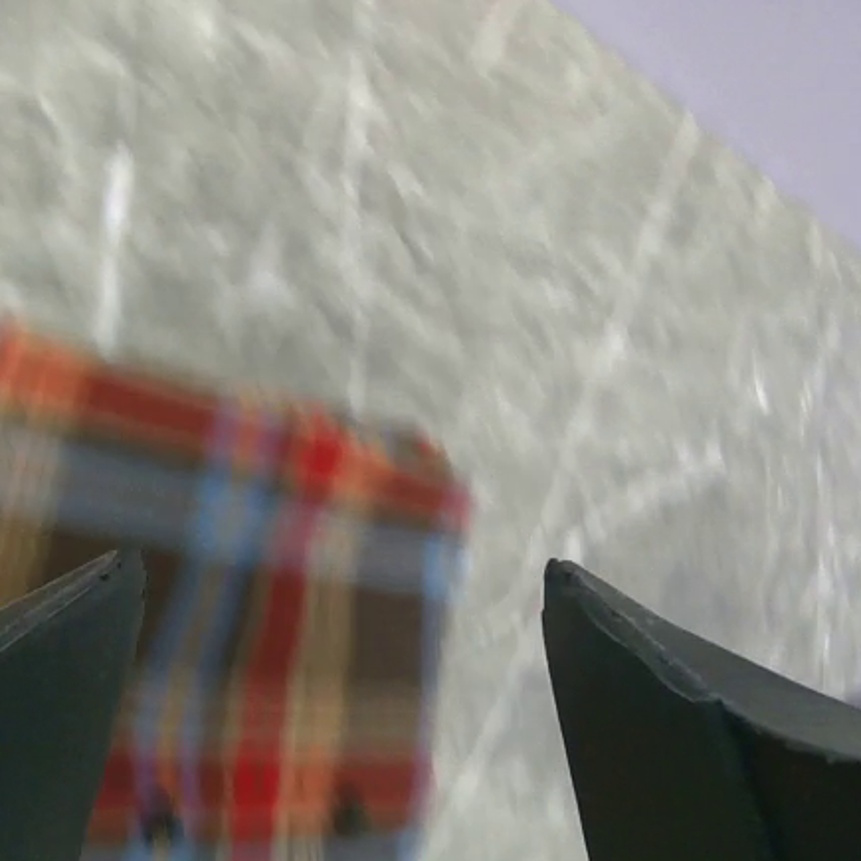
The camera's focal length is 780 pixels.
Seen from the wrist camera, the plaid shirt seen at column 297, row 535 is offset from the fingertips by 2.2 centimetres to the left.
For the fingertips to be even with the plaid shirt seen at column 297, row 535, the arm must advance 8.3 centimetres.
